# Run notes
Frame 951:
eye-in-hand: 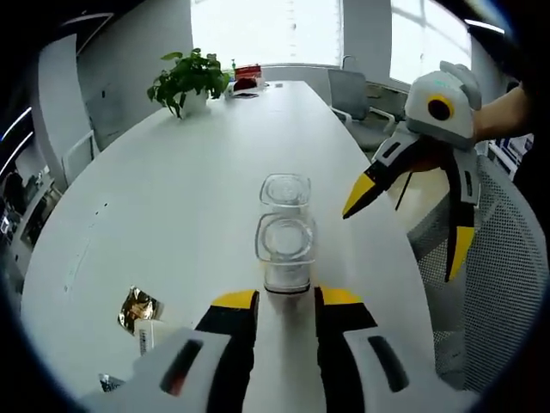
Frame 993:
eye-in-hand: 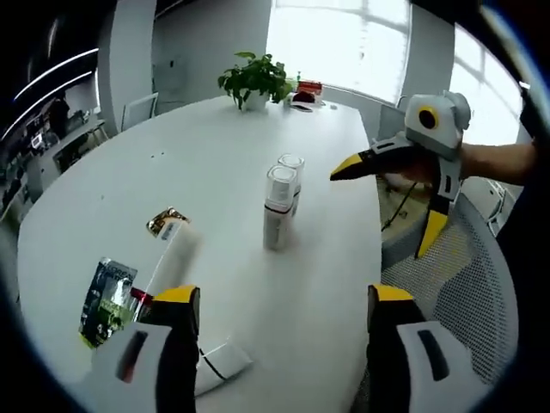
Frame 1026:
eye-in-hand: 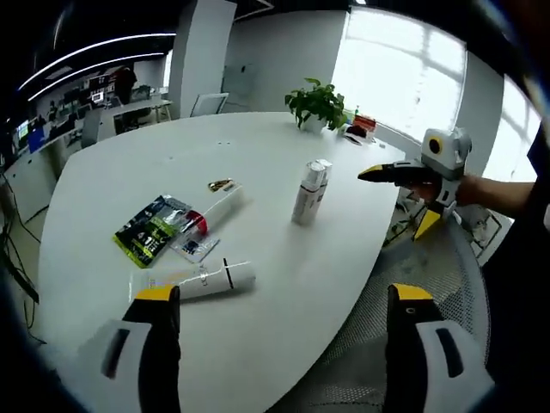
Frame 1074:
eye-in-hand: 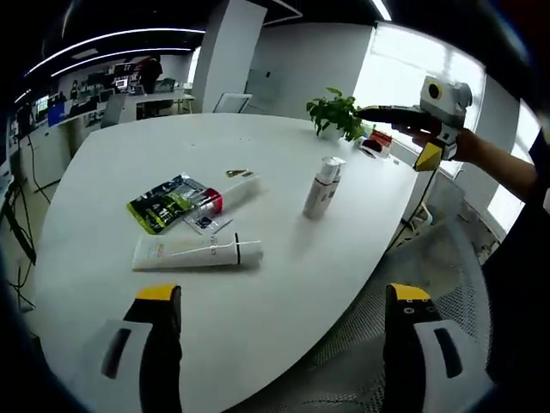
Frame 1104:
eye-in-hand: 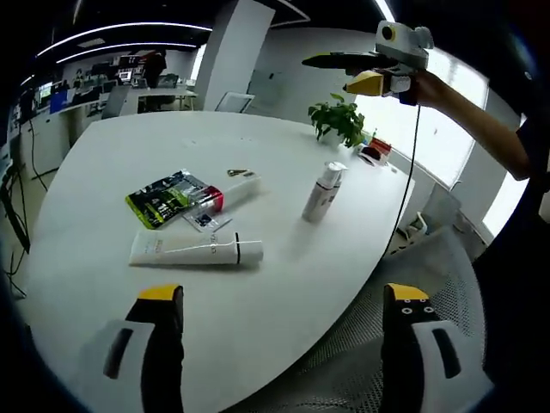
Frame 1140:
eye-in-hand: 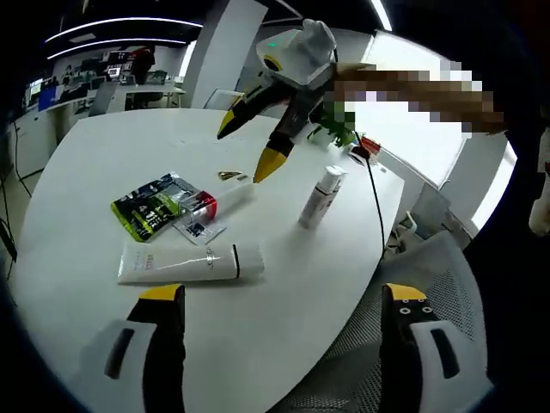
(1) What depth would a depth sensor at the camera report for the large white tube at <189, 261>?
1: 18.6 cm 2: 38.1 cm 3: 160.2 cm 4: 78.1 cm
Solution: 1
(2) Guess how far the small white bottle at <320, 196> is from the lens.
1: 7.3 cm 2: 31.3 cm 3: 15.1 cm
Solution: 2
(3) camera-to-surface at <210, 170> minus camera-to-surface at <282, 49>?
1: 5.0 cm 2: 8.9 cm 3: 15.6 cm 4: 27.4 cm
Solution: 4
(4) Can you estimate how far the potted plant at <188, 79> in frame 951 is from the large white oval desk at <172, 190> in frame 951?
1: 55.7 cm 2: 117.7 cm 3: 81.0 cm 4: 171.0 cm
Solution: 1
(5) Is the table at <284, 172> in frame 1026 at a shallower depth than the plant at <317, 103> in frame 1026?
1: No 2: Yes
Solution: 2
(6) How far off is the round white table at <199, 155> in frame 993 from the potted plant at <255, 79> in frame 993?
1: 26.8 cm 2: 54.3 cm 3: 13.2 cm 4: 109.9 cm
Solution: 2
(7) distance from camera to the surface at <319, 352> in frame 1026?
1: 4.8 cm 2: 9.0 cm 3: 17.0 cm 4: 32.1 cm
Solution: 3
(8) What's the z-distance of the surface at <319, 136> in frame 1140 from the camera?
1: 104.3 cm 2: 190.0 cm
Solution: 1
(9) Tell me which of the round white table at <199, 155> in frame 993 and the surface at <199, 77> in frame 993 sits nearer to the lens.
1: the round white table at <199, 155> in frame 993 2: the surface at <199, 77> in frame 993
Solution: 1
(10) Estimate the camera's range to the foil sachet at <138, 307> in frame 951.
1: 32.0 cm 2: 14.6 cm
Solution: 2
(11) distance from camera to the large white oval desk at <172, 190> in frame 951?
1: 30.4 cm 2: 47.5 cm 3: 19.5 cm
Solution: 1
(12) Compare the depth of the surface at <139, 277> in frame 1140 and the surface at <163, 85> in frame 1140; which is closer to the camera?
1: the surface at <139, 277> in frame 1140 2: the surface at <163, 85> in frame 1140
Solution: 1
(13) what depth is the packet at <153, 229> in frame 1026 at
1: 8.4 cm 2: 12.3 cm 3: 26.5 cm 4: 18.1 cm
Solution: 3
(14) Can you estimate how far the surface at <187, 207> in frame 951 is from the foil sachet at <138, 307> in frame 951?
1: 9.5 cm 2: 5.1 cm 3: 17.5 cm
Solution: 3
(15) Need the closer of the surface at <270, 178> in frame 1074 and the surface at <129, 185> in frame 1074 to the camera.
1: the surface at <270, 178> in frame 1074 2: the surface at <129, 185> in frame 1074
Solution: 2
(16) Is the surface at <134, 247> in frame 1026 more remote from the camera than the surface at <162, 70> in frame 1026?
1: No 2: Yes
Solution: 1
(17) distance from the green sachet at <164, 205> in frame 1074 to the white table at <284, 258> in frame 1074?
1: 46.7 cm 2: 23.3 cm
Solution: 2
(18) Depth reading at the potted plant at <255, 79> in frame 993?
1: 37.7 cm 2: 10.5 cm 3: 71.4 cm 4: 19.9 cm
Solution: 3
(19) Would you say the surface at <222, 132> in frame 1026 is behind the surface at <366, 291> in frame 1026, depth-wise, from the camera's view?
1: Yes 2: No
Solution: 1
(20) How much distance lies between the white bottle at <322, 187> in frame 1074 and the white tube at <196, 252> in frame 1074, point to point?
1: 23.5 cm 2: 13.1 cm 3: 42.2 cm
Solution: 1
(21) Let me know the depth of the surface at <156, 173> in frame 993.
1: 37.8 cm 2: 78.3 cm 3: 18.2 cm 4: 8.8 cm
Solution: 1
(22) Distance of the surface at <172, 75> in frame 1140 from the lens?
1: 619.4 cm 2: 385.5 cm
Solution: 2
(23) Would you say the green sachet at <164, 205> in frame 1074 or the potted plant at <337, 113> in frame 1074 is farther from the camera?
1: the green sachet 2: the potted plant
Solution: 2
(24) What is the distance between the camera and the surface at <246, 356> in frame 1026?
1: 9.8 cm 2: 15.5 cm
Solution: 2
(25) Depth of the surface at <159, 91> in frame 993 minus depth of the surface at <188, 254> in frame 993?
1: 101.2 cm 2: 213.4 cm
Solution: 2
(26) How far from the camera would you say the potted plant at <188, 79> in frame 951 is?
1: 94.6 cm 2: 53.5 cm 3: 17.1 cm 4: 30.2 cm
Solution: 2
